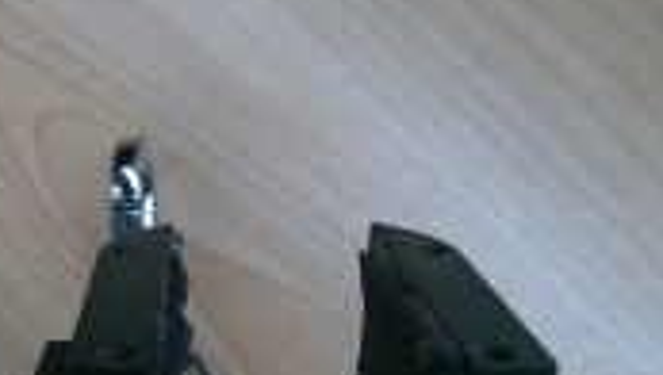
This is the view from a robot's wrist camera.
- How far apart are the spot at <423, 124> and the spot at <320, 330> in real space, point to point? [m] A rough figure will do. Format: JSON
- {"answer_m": 0.05}
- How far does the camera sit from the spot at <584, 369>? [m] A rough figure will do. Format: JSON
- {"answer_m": 0.18}
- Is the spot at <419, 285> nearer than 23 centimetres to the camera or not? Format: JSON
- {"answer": true}
